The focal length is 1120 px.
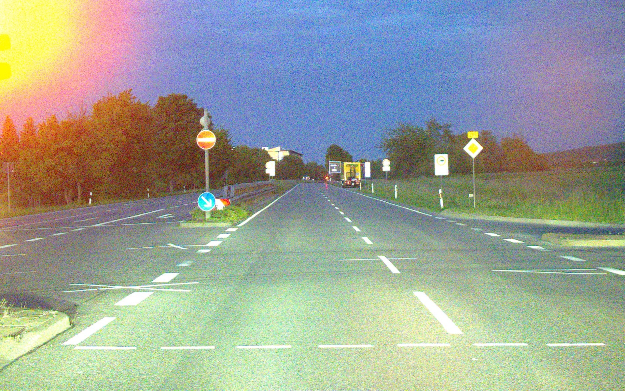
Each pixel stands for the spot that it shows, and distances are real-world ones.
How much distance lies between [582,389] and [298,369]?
7.34ft

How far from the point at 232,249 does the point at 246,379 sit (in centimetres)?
1530

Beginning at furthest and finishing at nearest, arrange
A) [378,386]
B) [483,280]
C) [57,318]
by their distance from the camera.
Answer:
[483,280]
[57,318]
[378,386]

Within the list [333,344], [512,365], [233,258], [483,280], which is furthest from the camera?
[233,258]

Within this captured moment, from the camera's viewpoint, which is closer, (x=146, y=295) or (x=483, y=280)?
(x=146, y=295)

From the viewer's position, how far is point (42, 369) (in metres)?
8.80

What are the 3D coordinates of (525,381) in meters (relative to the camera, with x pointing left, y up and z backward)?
(-1.61, -1.41, -8.35)

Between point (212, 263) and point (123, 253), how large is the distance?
3480 mm

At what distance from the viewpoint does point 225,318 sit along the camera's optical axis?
39.7 feet

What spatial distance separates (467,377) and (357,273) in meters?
9.42

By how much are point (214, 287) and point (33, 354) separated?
6195mm

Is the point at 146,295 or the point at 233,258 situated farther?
the point at 233,258

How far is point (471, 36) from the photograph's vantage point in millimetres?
45451

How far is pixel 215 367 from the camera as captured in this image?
29.4 feet

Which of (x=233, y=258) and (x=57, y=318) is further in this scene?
(x=233, y=258)

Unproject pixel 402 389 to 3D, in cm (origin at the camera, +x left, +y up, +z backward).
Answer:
(-66, -141, -798)

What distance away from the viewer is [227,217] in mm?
36498

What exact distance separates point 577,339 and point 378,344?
193cm

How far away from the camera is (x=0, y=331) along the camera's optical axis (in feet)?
33.6

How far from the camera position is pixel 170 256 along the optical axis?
852 inches

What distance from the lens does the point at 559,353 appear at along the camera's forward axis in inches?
384

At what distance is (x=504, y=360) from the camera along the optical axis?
9.29 m

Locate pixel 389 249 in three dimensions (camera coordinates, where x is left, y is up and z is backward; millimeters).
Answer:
(-1687, -1217, -23741)
